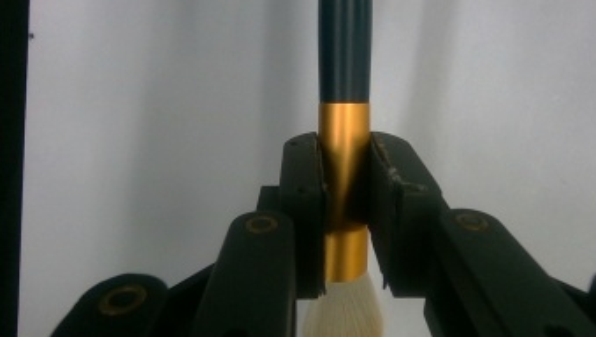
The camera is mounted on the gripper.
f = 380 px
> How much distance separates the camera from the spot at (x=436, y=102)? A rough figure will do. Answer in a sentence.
It's 156 mm away.
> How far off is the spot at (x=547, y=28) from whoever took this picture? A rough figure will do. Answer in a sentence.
That's 152 mm.
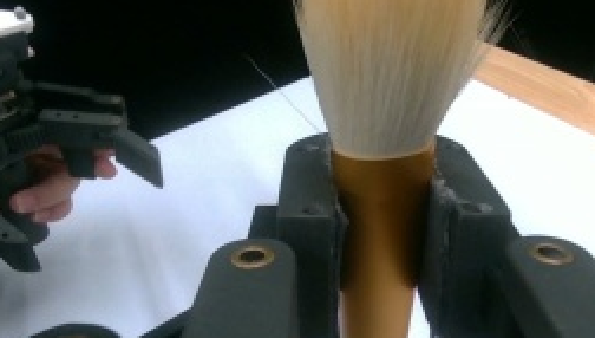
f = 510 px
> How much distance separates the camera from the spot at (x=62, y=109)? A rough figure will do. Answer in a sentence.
It's 326 mm away.
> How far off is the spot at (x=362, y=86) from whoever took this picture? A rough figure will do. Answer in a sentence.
That's 83 mm.
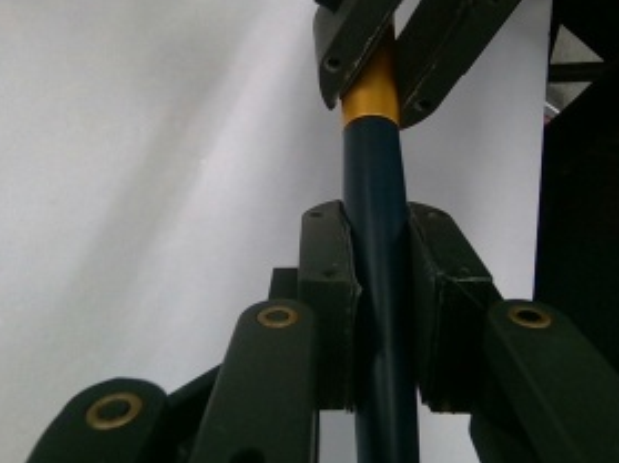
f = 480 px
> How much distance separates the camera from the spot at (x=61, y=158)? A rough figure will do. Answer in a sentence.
It's 142 mm away.
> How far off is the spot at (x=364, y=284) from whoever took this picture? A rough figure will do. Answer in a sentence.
That's 91 mm.
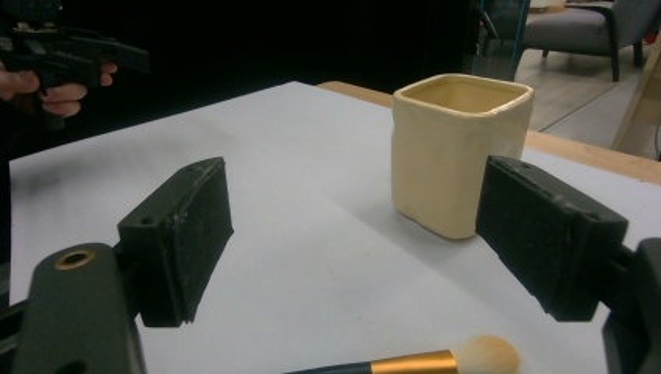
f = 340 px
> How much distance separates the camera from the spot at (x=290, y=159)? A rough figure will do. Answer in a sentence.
It's 425 mm away.
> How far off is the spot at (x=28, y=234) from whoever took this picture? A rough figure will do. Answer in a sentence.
That's 336 mm.
